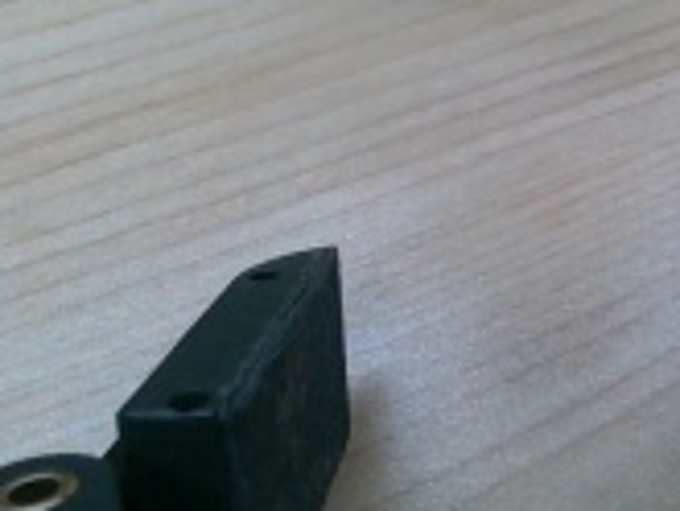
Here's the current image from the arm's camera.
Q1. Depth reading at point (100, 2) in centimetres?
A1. around 15.6 cm

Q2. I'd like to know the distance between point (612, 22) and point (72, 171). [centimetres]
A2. around 8.4 cm

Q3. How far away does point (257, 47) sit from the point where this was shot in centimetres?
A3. around 14.6 cm

